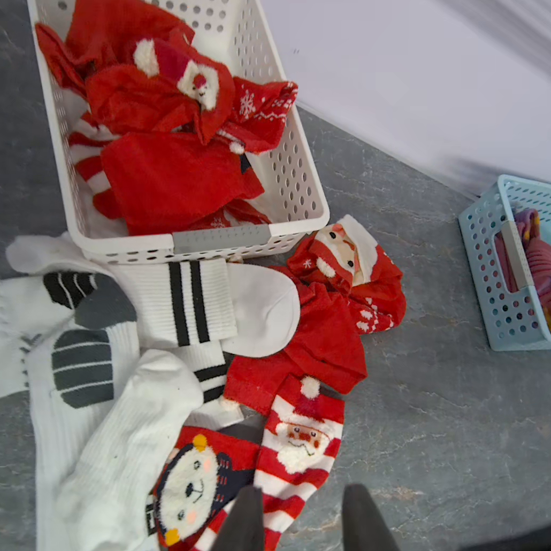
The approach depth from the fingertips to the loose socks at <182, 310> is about 22.0 cm.
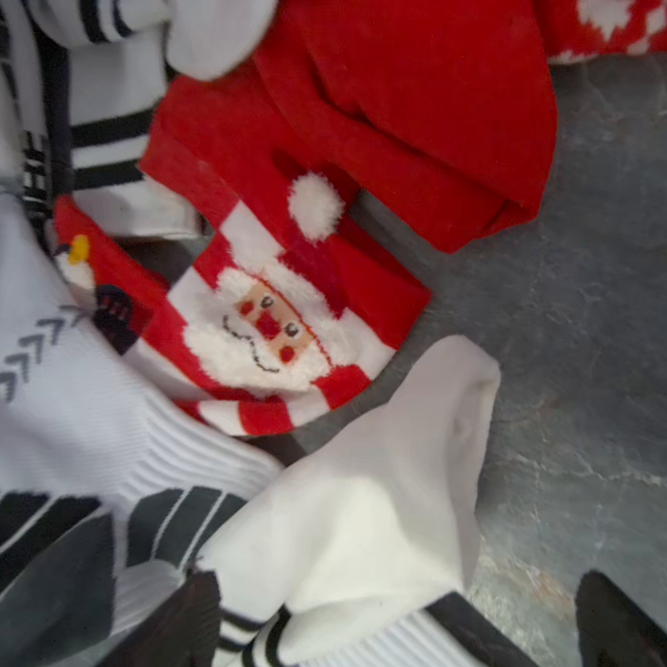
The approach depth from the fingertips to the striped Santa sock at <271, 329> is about 7.7 cm.
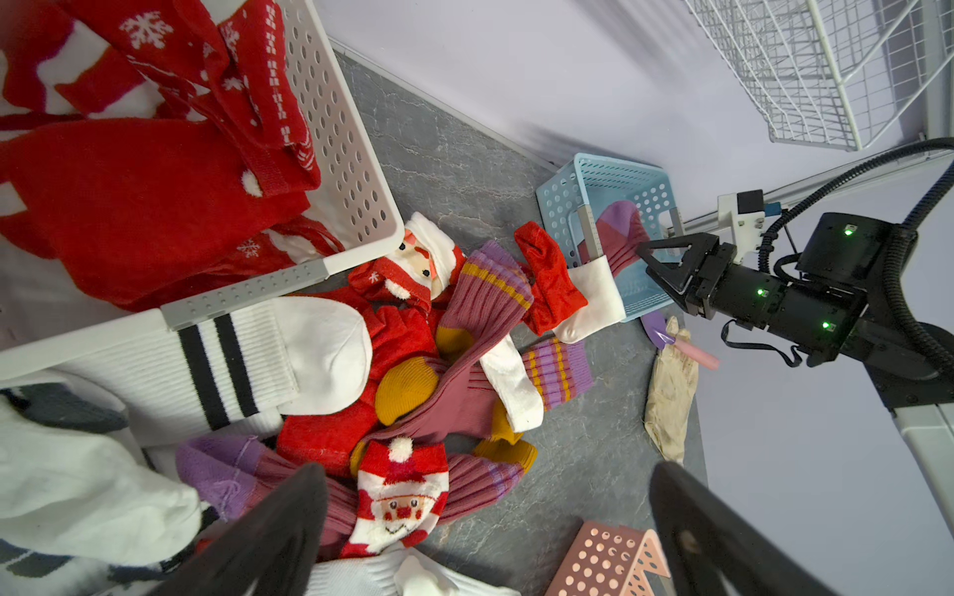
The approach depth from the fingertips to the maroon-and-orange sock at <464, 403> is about 19.2 cm.
